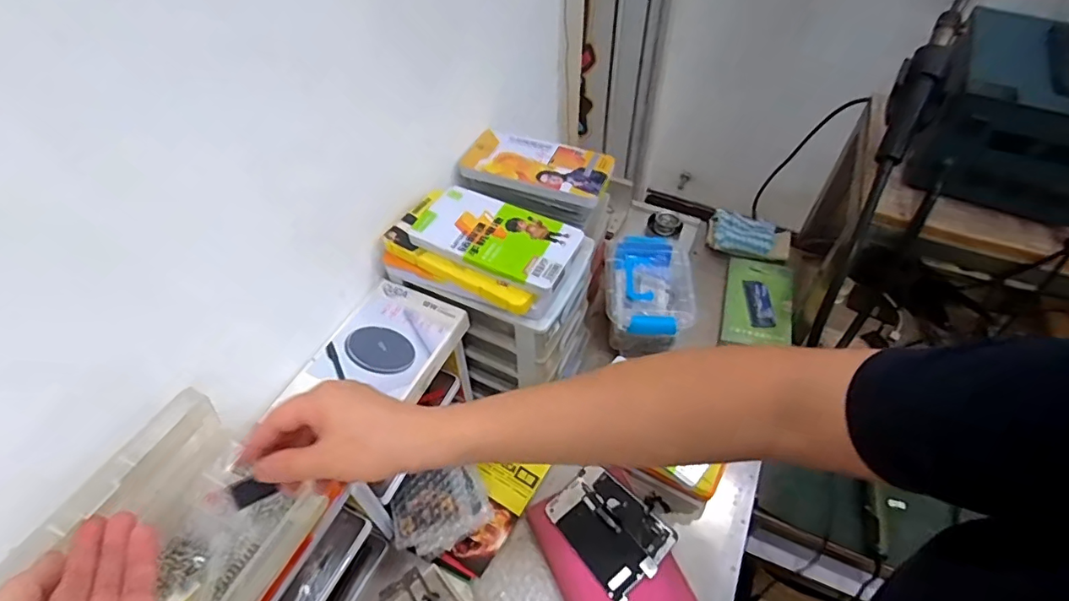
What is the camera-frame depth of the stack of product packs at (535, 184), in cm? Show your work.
Edge pixels: (468, 148), (604, 195)
True size parallel to the image plane ≈ 19.9 cm
Apparent size = √((604 − 468)² + (195 − 148)²) = 144 px
Focal length ≈ 520 px
Depth = focal length × true size / apparent size = 520 × 19.9 / 144 = 71.9 cm
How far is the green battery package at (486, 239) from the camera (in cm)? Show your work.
Edge pixels: (418, 211), (566, 267)
True size parallel to the image plane ≈ 17.8 cm
Apparent size = √((566 − 418)² + (267 − 211)²) = 158 px
Depth = focal length × true size / apparent size = 520 × 17.8 / 158 = 58.6 cm
